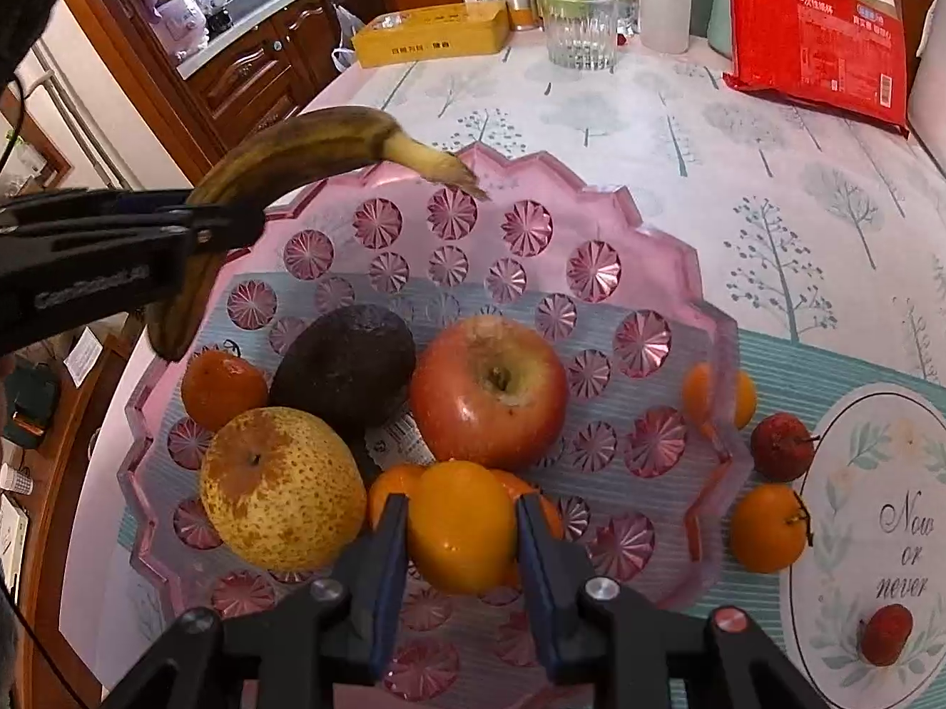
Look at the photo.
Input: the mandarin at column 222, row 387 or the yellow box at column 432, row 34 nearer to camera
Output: the mandarin
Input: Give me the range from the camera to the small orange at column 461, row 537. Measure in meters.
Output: ~0.104 m
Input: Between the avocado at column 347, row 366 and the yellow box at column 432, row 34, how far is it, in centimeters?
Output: ~45.6 cm
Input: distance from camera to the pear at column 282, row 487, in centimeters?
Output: ~14.0 cm
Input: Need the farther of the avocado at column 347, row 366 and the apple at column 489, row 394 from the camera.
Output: the avocado
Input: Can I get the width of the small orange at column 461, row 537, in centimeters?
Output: ~2.8 cm
